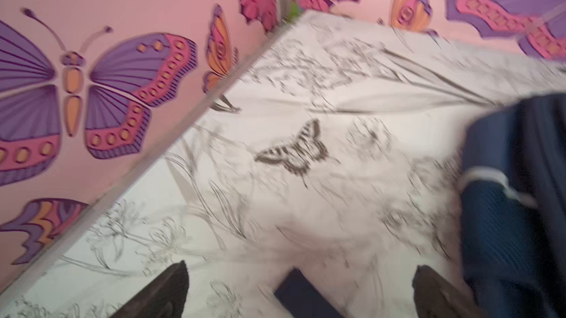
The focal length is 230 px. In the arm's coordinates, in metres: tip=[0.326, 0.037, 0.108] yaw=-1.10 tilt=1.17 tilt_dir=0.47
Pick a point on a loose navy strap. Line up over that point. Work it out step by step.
Loose navy strap: pixel (314, 305)
Going straight down, the gripper lands at: (302, 312)
Gap right in the picture ≈ 0.008 m
Gap up in the picture ≈ 0.005 m
Picture right, in the arm's axes = (cos(yaw), sin(yaw)) = (cos(-1.10), sin(-1.10)) = (0.454, -0.891)
Picture up, in the arm's axes = (-sin(yaw), cos(yaw)) = (0.891, 0.454)
Move = gap right × picture right + gap up × picture up = 0.008 × (0.454, -0.891) + 0.005 × (0.891, 0.454) = (0.008, -0.005) m
Goal = tip + move = (0.326, 0.037) + (0.008, -0.005) = (0.334, 0.032) m
Length of the move = √(0.008² + (-0.005)²) = 0.009 m
Already lined up (within 0.02 m)? 0.009 < 0.02, so yes
